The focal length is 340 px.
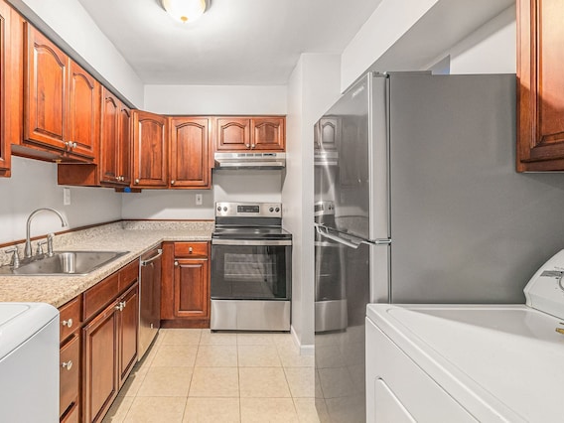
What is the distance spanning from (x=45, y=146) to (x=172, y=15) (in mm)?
1071

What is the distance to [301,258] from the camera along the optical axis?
8.91 feet

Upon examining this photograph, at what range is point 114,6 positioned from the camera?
6.64ft

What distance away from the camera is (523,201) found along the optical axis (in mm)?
1207

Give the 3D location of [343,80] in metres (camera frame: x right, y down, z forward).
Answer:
(0.48, -1.04, 2.72)

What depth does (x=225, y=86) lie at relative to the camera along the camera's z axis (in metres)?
3.53

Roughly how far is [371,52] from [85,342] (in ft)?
7.48

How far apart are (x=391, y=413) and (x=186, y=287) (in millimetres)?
2413

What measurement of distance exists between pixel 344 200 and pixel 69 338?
1262 mm

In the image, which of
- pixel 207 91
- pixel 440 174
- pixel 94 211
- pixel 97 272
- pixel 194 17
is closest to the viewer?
pixel 440 174

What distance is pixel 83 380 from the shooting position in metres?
1.47

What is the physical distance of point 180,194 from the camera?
3.66 metres

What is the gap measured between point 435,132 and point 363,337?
2.48 feet

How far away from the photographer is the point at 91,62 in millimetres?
2132

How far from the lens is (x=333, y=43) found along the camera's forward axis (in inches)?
101

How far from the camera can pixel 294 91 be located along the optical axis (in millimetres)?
3033

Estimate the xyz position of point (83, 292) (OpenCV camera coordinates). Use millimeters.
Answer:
(-862, 352, 1435)

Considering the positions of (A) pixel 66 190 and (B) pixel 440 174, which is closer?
(B) pixel 440 174

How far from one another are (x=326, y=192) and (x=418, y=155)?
601 mm

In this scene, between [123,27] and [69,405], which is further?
[123,27]

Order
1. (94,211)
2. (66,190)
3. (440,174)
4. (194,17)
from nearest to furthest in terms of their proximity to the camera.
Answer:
(440,174), (194,17), (66,190), (94,211)

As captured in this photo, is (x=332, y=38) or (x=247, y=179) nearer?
(x=332, y=38)

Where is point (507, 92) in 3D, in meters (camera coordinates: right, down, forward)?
(0.78, -0.41, 1.20)
